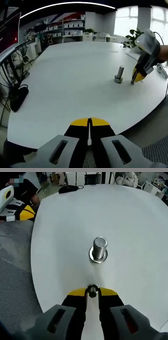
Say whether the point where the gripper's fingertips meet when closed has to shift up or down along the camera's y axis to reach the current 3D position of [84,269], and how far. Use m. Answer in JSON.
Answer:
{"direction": "up", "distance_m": 0.028}

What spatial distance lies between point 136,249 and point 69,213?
0.229 metres

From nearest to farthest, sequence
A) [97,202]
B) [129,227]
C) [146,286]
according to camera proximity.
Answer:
[146,286] → [129,227] → [97,202]

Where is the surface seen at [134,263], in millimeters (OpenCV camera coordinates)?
(119, 18, 143)

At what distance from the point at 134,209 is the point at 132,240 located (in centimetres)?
17.5

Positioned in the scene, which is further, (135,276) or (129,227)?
(129,227)

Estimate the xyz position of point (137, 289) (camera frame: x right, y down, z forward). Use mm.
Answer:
(120, 78, 124)

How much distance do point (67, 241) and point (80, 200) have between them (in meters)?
0.200

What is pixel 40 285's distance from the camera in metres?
0.150

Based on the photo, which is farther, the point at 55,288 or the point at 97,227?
the point at 97,227

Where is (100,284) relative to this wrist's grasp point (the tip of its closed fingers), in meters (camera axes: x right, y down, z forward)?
(0.014, 0.003, 0.013)

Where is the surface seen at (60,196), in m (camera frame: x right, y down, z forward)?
(-0.130, -0.310, 0.277)

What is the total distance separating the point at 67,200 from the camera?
24.8 cm

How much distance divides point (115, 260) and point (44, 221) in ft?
0.861

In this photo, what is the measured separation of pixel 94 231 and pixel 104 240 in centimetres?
9.4

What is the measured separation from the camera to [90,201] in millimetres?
227

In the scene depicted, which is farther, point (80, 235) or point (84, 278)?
point (80, 235)

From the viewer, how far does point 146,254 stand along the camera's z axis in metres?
0.145

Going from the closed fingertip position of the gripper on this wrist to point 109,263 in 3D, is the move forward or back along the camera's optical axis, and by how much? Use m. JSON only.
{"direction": "forward", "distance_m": 0.024}

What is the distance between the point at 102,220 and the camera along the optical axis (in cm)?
18.8

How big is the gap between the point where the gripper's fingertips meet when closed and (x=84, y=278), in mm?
30

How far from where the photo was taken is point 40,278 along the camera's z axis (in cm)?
15.5

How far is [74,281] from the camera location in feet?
0.481

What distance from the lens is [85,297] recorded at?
0.252 ft

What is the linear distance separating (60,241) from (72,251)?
4.7 cm

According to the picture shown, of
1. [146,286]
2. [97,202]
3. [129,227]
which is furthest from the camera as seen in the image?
[97,202]

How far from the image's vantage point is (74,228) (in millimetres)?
189
